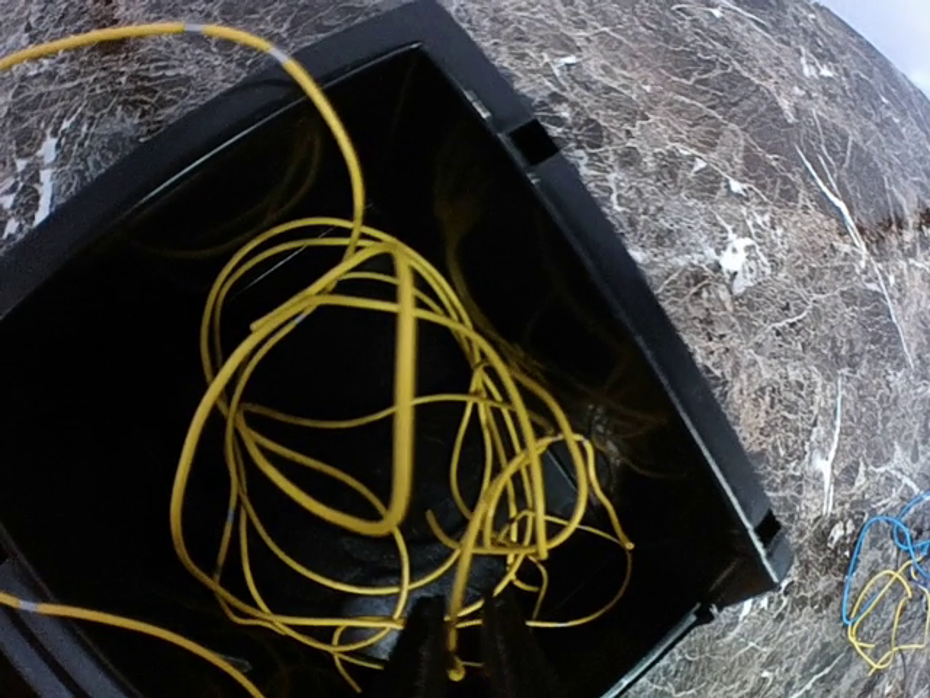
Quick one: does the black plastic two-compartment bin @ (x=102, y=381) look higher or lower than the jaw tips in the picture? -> Higher.
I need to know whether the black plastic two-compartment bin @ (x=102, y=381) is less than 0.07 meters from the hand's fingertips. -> No.
